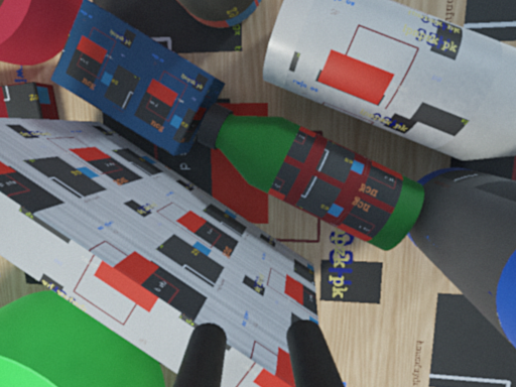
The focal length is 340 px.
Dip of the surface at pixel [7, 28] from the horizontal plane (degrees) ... 1
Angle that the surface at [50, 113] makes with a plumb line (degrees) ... 0
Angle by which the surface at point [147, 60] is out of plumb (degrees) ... 90
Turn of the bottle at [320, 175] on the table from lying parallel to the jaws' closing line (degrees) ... 27
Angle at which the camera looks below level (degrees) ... 77
